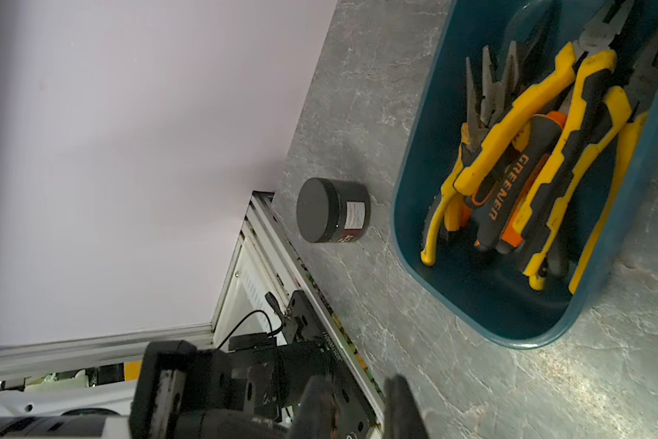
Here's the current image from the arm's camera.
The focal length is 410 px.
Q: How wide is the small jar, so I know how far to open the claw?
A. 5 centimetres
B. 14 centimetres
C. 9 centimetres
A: C. 9 centimetres
